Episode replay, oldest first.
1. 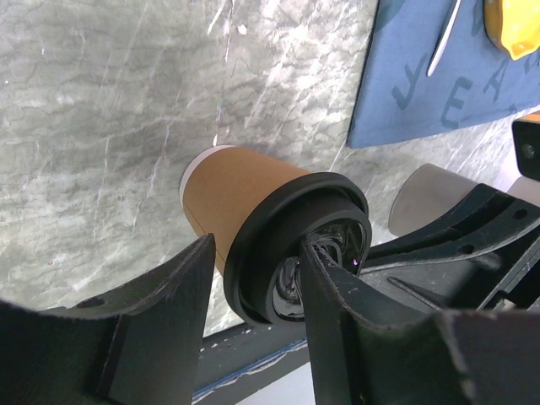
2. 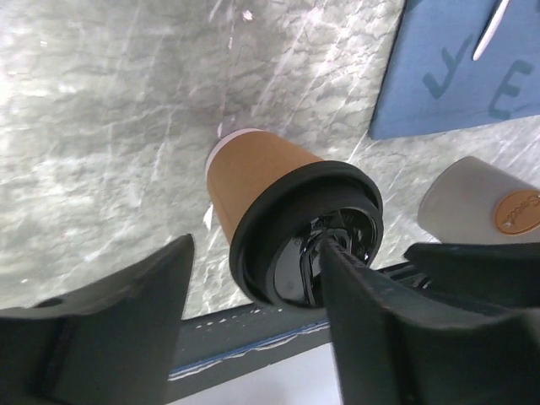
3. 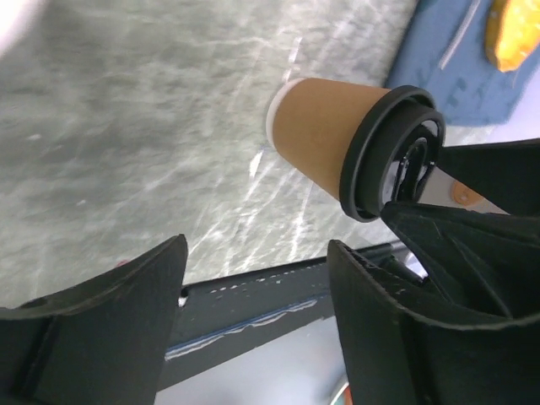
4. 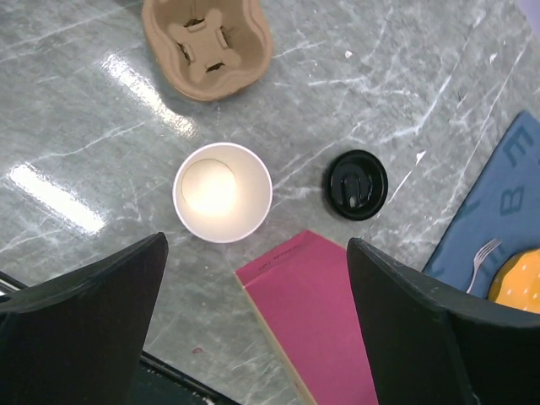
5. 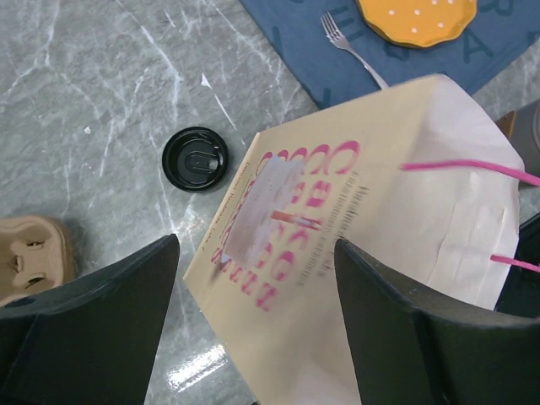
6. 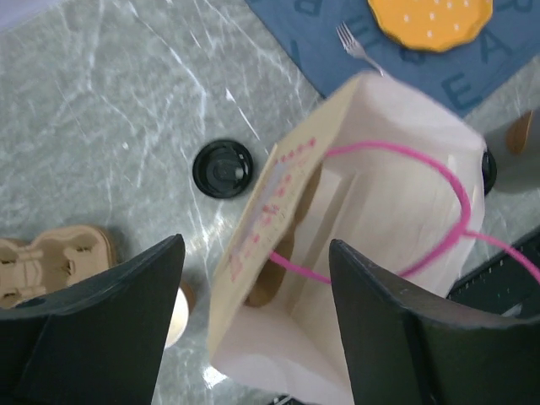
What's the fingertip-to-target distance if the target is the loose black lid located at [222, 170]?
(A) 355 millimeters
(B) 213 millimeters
A
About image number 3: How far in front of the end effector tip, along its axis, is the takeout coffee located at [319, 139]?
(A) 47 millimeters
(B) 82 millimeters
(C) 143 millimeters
B
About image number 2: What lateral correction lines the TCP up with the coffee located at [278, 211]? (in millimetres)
10 millimeters to the right
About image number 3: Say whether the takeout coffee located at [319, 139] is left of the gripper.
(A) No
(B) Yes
A
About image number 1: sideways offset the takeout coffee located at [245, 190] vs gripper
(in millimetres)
6 millimeters to the left
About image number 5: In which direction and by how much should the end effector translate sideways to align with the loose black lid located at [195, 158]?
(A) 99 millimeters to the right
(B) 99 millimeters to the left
B
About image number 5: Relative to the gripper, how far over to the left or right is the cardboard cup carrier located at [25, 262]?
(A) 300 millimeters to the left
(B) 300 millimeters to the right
A
